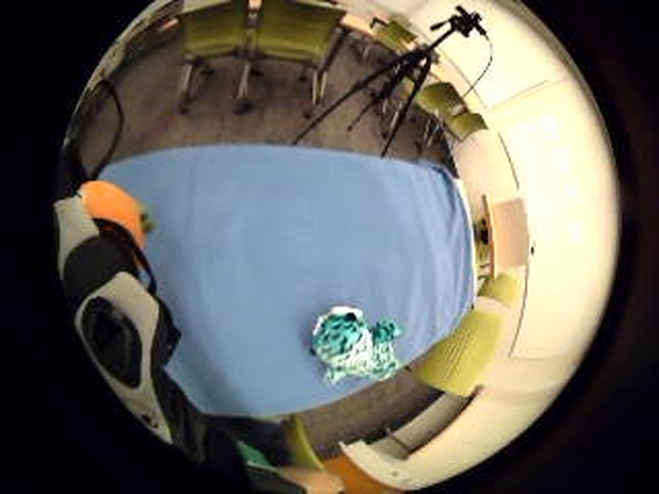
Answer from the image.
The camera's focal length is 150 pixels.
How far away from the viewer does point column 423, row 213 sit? 32.8 cm
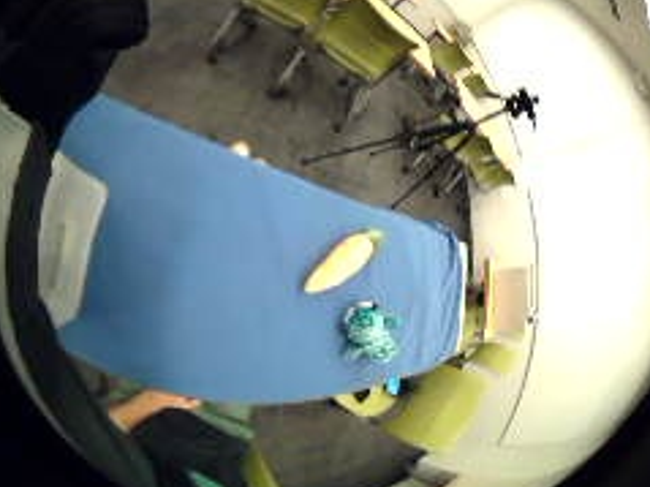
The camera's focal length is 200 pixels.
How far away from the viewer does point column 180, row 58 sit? 76.5 cm
